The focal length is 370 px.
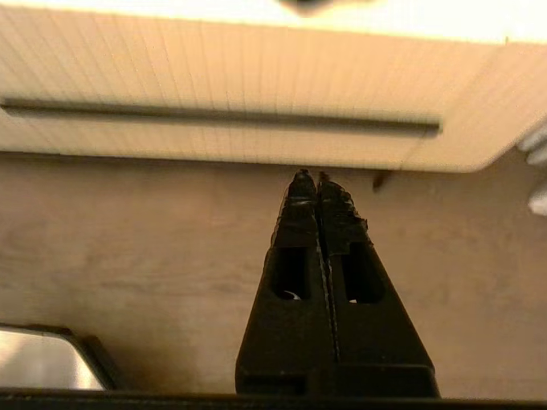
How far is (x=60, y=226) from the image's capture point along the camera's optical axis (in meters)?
0.736

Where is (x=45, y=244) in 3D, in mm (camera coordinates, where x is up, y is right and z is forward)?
(-78, -448, 723)

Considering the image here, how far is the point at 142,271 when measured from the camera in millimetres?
698

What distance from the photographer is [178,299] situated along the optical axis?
67.5 centimetres

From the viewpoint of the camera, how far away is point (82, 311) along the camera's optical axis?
669 mm

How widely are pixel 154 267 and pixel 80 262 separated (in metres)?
0.147

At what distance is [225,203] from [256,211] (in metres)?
0.065

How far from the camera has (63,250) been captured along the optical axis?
0.718m

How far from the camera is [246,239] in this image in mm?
718

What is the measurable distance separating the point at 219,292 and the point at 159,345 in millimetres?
136

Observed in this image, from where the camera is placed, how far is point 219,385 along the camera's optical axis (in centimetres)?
61.5

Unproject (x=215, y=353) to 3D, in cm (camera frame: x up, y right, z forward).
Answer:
(-25.9, -10.1, 63.5)

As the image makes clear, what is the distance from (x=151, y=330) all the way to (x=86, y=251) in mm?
207

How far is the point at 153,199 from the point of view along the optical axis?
2.483 ft

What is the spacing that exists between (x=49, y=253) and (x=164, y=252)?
0.227 metres

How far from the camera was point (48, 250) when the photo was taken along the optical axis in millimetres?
719

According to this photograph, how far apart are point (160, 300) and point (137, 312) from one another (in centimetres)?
4.5

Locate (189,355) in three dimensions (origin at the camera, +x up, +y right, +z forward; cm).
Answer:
(-26.3, -14.6, 63.6)
